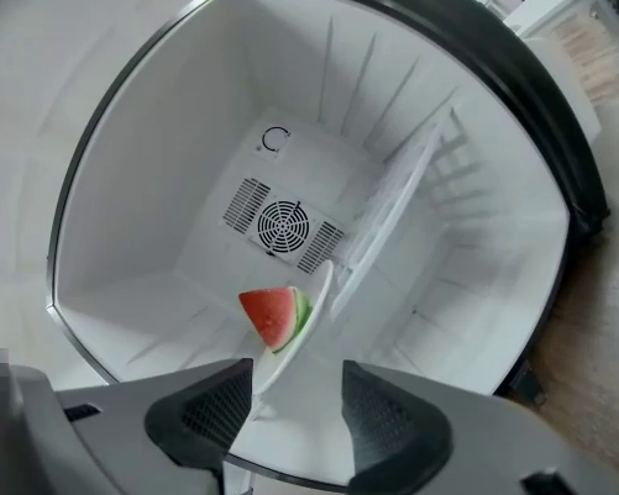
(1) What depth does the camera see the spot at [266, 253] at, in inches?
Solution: ~12.0 inches
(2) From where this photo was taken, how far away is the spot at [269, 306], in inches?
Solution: ~6.3 inches
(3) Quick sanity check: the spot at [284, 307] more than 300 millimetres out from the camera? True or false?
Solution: false
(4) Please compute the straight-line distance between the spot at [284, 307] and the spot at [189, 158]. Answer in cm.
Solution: ~22.8 centimetres
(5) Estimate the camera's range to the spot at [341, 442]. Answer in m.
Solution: ~0.150 metres
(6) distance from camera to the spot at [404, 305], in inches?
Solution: ~12.0 inches
